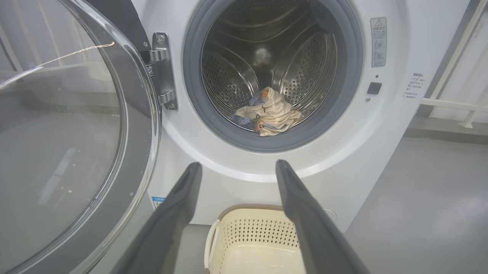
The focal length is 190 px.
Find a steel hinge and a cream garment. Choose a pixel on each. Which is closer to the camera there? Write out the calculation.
Steel hinge: at (158, 64), depth ≈ 32.1 cm
Cream garment: at (273, 113), depth ≈ 46.4 cm
Comparison: 32.1 < 46.4
Answer: steel hinge
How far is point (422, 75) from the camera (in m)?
0.321
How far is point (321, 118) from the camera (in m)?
0.403
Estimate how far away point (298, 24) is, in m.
0.571
